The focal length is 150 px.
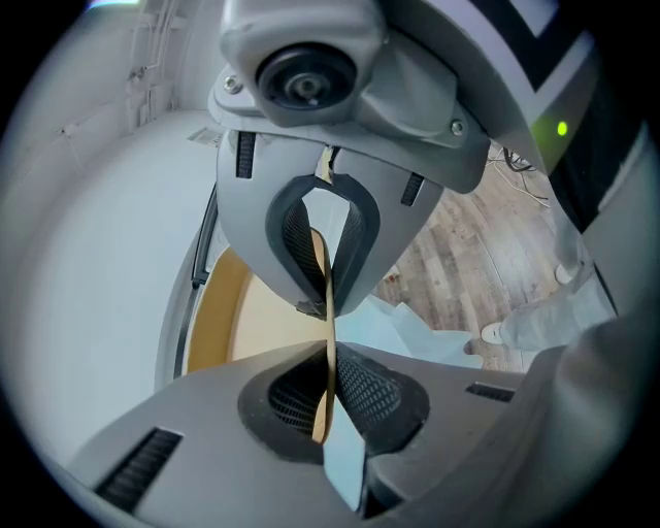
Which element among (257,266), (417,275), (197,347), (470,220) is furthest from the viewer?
(417,275)

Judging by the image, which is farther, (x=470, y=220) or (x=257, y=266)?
(x=470, y=220)

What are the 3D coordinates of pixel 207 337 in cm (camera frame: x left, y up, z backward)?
(12.5, -7.5, -12.6)

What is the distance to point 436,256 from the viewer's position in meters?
0.982

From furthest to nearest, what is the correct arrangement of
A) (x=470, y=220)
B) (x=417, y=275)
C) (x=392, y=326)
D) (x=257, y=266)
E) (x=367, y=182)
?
1. (x=417, y=275)
2. (x=470, y=220)
3. (x=392, y=326)
4. (x=257, y=266)
5. (x=367, y=182)

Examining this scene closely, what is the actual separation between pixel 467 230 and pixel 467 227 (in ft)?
0.072

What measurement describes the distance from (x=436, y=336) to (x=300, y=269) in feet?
1.759

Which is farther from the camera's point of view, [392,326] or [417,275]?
[417,275]

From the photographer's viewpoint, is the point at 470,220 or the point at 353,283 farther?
the point at 470,220

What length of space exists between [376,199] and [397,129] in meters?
0.032

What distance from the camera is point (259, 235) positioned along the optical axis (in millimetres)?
76

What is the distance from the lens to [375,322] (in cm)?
40.8

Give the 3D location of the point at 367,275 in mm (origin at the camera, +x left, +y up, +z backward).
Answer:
(-24, -7, -97)

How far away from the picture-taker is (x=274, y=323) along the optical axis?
140 mm

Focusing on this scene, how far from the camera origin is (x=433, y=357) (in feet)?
1.036

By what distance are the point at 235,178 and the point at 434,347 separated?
0.527 metres

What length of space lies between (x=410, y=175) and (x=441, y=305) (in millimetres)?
1102

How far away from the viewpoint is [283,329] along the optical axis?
135mm

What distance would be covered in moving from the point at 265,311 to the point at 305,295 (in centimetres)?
7.4

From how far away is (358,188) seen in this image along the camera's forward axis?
0.066m

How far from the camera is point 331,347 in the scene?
0.081m

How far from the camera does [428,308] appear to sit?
3.093 ft

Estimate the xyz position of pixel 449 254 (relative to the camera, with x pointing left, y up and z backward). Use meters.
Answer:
(-0.803, 0.068, -0.901)
